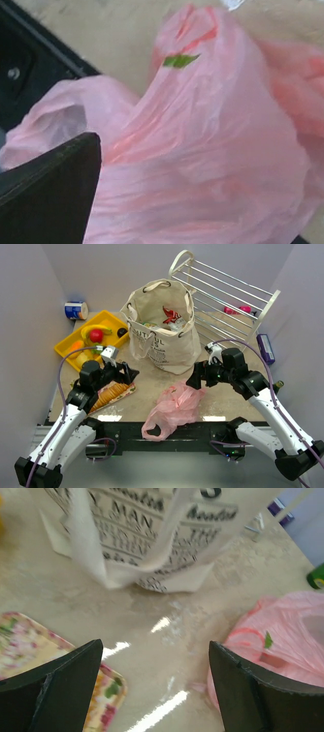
how far away is the spot at x=250, y=149 from the pink bag seen at x=222, y=162

about 0.7 inches

What depth does the camera see the pink bag seen at x=222, y=162 at?

about 7.7 inches

How far is the spot at x=101, y=232 from me, looking through this camera?

about 7.2 inches

In terms of distance to the camera, which is greater: the spot at x=267, y=219 or the spot at x=271, y=34?

the spot at x=271, y=34

Less than 9.3 inches between the lens and the spot at x=25, y=18?

no

